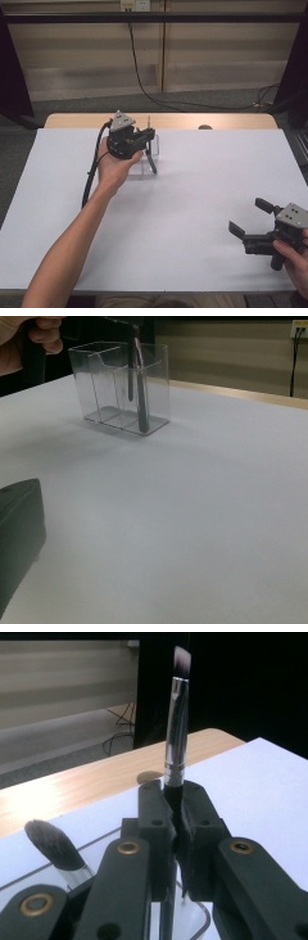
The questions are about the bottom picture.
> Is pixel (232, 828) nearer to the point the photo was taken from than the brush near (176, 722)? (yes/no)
no
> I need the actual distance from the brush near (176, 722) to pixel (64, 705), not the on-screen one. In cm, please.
148.8
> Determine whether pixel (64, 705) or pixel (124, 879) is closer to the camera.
pixel (124, 879)
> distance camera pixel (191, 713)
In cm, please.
135.9
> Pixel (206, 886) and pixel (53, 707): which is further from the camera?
pixel (53, 707)
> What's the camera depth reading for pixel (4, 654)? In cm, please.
112.1
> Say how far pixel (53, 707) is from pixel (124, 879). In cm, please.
148.9
